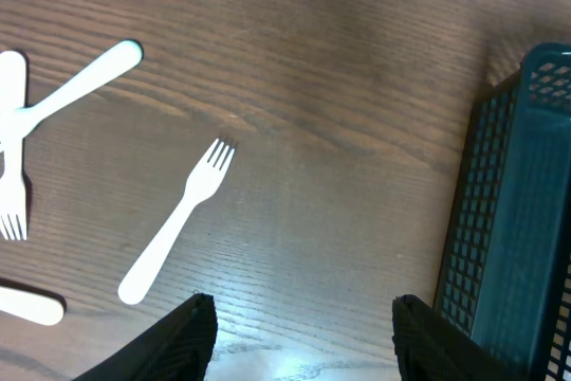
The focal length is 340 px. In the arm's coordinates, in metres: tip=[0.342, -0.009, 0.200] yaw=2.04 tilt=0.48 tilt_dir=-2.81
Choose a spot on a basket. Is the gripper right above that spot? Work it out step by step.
Basket: pixel (535, 291)
Where the gripper would land: (281, 234)
Error right in the picture ≈ 0.235 m
Error up in the picture ≈ -0.052 m
Picture right, in the arm's axes = (cos(yaw), sin(yaw)) = (cos(2.04), sin(2.04)) = (-0.452, 0.892)
Picture up, in the arm's axes = (-sin(yaw), cos(yaw)) = (-0.892, -0.452)
Move = error right · picture right + error up · picture up = 0.235 · (-0.452, 0.892) + (-0.052) · (-0.892, -0.452) = (-0.060, 0.233) m
Target = tip + move = (0.342, -0.009) + (-0.060, 0.233) = (0.282, 0.224) m
Length of the move = √((-0.060)² + 0.233²) = 0.241 m
Lined up (within 0.02 m)? 0.241 ≥ 0.02, so no
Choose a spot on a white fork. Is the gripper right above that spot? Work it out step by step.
White fork: pixel (206, 176)
Where the gripper would land: (281, 234)
Error right in the picture ≈ -0.064 m
Error up in the picture ≈ 0.050 m
Picture right, in the arm's axes = (cos(yaw), sin(yaw)) = (cos(2.04), sin(2.04)) = (-0.452, 0.892)
Picture up, in the arm's axes = (-sin(yaw), cos(yaw)) = (-0.892, -0.452)
Move = error right · picture right + error up · picture up = -0.064 · (-0.452, 0.892) + 0.050 · (-0.892, -0.452) = (-0.016, -0.080) m
Target = tip + move = (0.342, -0.009) + (-0.016, -0.080) = (0.326, -0.089) m
Length of the move = √((-0.016)² + (-0.080)²) = 0.082 m
Lined up (within 0.02 m)? 0.082 ≥ 0.02, so no
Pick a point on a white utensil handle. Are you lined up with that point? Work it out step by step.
White utensil handle: pixel (139, 279)
Where the gripper would land: (281, 234)
Error right in the picture ≈ -0.122 m
Error up in the picture ≈ -0.040 m
Picture right, in the arm's axes = (cos(yaw), sin(yaw)) = (cos(2.04), sin(2.04)) = (-0.452, 0.892)
Picture up, in the arm's axes = (-sin(yaw), cos(yaw)) = (-0.892, -0.452)
Move = error right · picture right + error up · picture up = -0.122 · (-0.452, 0.892) + (-0.040) · (-0.892, -0.452) = (0.091, -0.091) m
Target = tip + move = (0.342, -0.009) + (0.091, -0.091) = (0.433, -0.100) m
Length of the move = √(0.091² + (-0.091)²) = 0.129 m
Lined up (within 0.02 m)? 0.129 ≥ 0.02, so no
